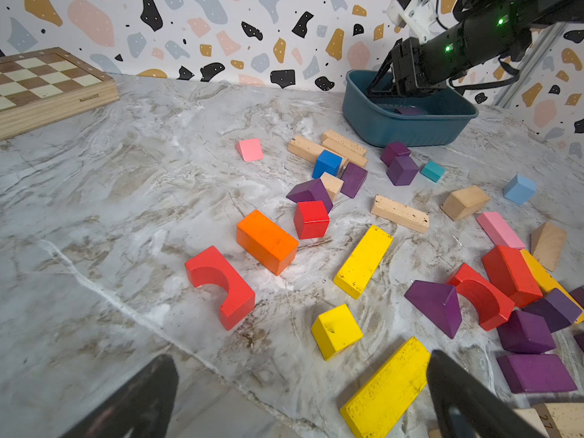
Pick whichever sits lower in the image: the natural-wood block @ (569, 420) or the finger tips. The natural-wood block @ (569, 420) is lower in the image.
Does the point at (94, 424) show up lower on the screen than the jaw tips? Yes.
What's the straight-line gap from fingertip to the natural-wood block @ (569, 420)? Estimated at 26.3 centimetres.
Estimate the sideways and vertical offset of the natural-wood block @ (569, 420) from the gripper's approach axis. You'd move 21.7 centimetres to the right and 13.9 centimetres down.
